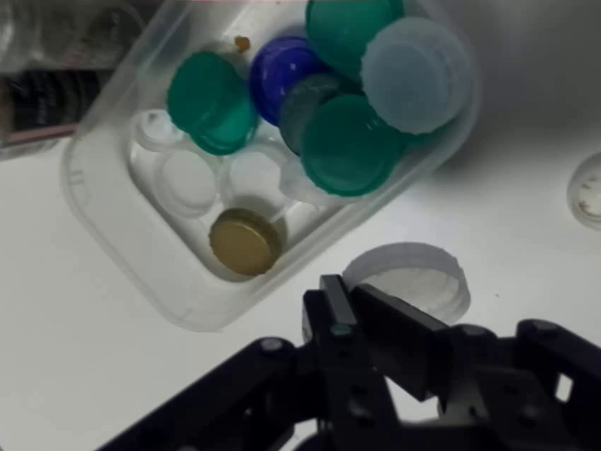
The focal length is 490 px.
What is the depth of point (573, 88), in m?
0.195
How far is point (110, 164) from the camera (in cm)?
27.7
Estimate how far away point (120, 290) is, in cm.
32.2
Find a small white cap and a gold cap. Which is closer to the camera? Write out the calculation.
Small white cap: at (412, 270), depth ≈ 16.6 cm
Gold cap: at (245, 242), depth ≈ 25.2 cm
Depths: 16.6 < 25.2
Closer to the camera: small white cap
